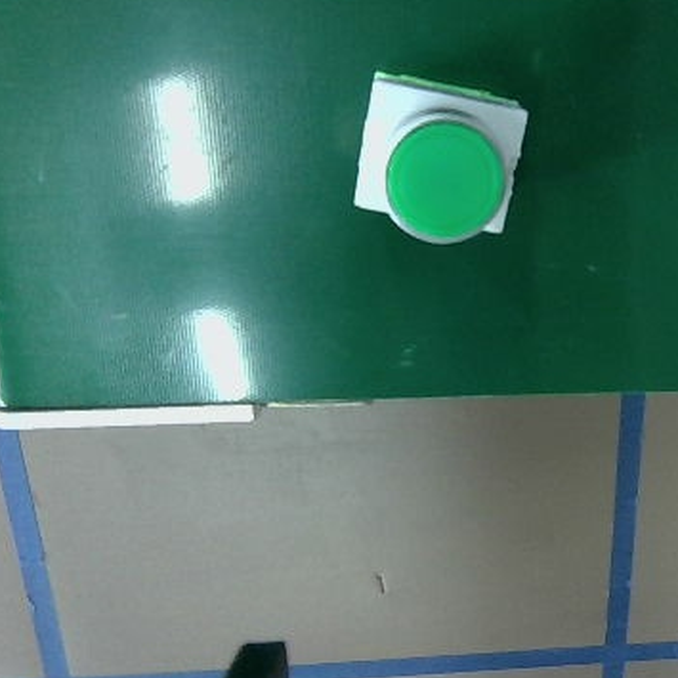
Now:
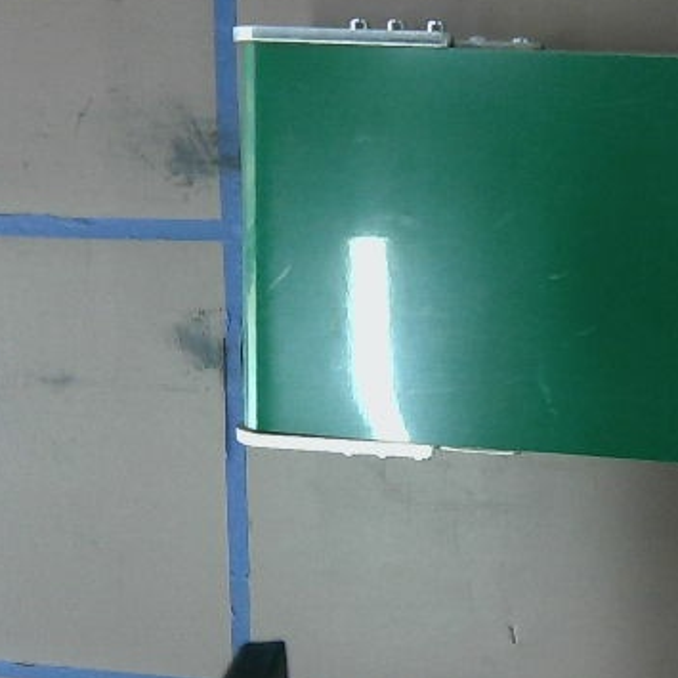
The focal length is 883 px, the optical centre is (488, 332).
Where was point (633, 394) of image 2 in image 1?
[512, 317]
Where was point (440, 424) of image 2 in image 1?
[262, 377]
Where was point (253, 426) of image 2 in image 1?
[1, 403]
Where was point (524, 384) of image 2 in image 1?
[370, 316]
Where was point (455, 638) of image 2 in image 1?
[314, 596]
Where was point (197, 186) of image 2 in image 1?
out of view
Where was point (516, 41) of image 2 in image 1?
out of view
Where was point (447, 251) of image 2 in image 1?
[247, 143]
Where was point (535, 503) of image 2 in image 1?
[396, 436]
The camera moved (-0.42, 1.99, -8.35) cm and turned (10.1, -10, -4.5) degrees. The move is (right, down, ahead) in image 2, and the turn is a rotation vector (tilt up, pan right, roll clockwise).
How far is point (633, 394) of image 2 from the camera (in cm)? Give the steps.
Same point in image 1: (512, 317)
Lens distortion: small
With the camera's turn undone = (512, 317) rotated by (-10.1, 10, 4.5) degrees = (665, 484)
Shift in y = 484 - 394 = 90 px
Pixels from centre = 484 - 332 = 152 px
Depth = (focal length * move down - pixels from centre * move ahead) / shift = (883 * 1.99 - 152 * (-8.35)) / 90 = (1757.17 - (-1269.2)) / 90 = 3026.37 / 90 = 33.6 cm
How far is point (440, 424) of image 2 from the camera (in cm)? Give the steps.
Same point in image 1: (262, 377)
Lens distortion: small
With the camera's turn undone = (262, 377) rotated by (-10.1, 10, 4.5) degrees = (409, 521)
Shift in y = 521 - 424 = 97 px
Pixels from centre = 521 - 332 = 189 px
Depth = (focal length * move down - pixels from centre * move ahead) / shift = (883 * 1.99 - 189 * (-8.35)) / 97 = (1757.17 - (-1578.15)) / 97 = 3335.32 / 97 = 34.4 cm
